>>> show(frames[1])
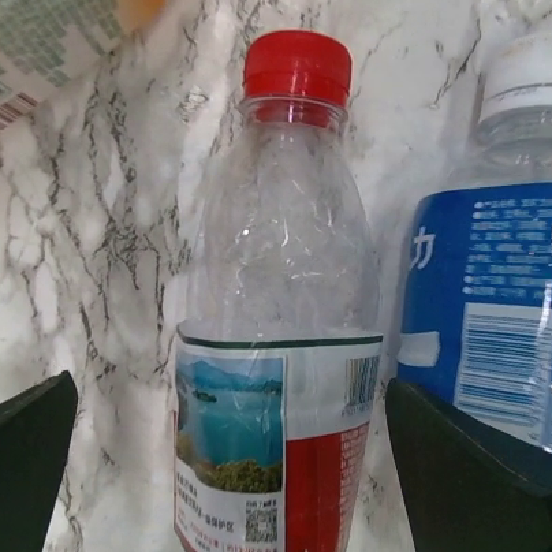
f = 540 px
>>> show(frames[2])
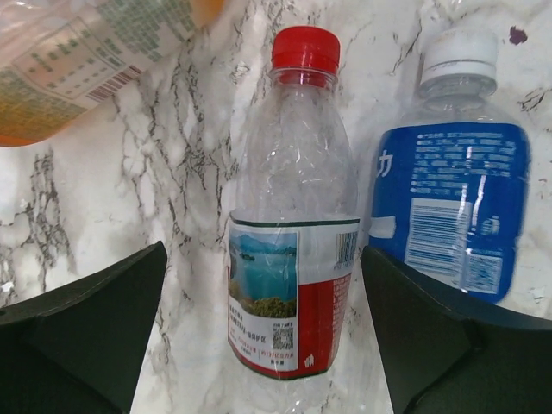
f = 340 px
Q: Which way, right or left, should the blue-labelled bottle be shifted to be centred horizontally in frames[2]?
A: left
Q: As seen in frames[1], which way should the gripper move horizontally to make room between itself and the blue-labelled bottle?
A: left
